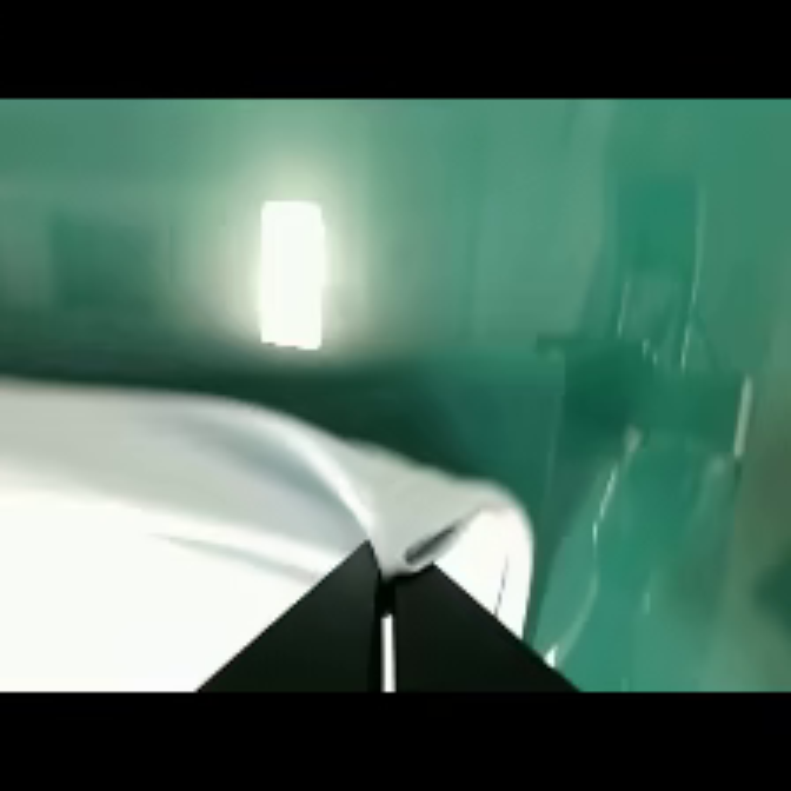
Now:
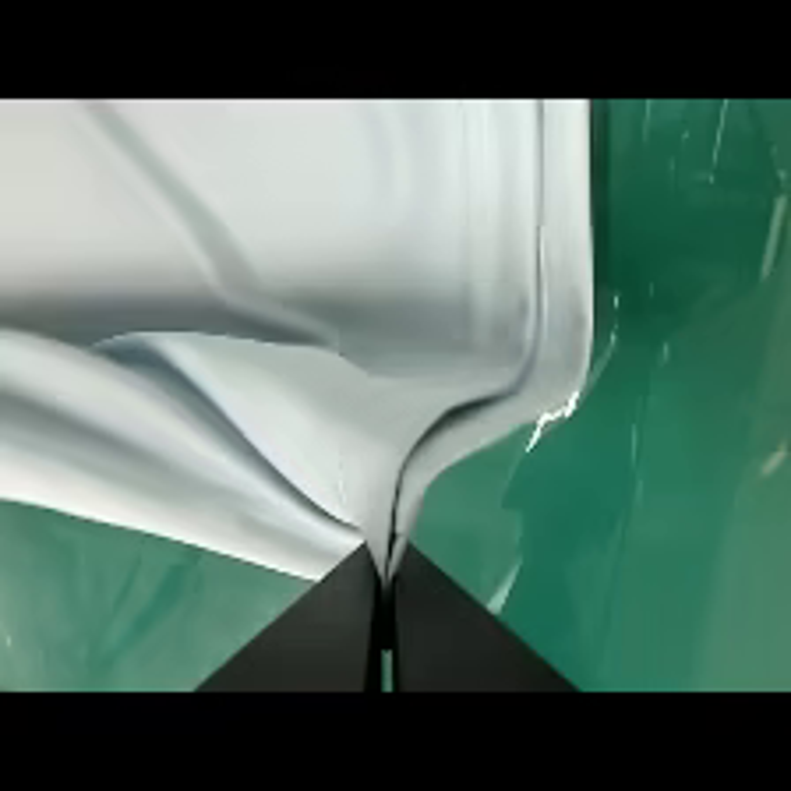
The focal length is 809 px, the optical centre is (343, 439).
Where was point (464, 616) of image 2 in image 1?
on the gripper
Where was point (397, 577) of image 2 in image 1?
on the gripper
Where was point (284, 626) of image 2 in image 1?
on the gripper
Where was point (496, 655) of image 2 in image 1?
on the gripper
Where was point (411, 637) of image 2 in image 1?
on the gripper
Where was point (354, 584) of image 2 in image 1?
on the gripper
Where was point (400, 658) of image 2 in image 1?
on the gripper
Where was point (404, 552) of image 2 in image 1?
on the gripper
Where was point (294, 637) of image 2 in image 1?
on the gripper
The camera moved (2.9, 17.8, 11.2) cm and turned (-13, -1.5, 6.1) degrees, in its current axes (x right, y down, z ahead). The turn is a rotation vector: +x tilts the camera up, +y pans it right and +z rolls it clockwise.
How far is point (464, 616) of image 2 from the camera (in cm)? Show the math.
In image 1: it moves with the camera, so can't triangulate
Depth by eye ≈ 12.8 cm
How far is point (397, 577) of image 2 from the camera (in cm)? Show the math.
In image 1: it moves with the camera, so can't triangulate
Depth by eye ≈ 14.3 cm
